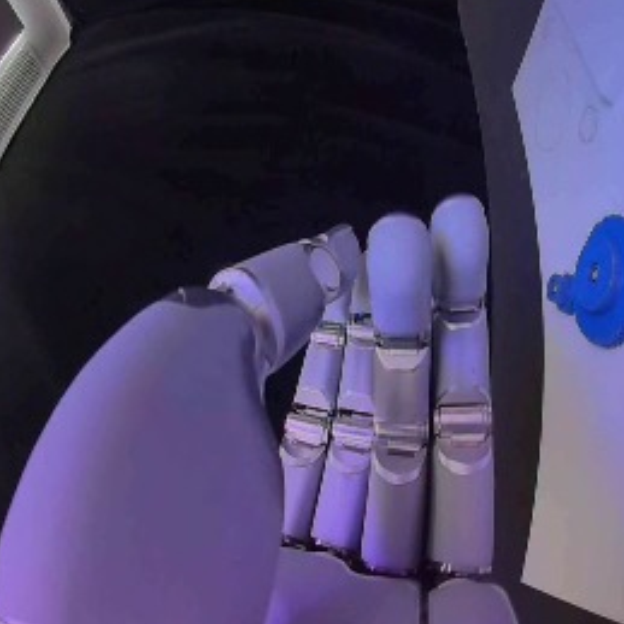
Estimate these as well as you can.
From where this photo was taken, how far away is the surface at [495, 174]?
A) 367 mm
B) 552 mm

A)

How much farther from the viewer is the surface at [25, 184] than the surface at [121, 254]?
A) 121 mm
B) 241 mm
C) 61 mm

A)

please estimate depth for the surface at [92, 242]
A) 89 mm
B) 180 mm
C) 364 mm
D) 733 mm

D)

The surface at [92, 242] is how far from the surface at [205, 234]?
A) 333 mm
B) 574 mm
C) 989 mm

A)

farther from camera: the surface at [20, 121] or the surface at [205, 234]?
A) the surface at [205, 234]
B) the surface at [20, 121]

B)

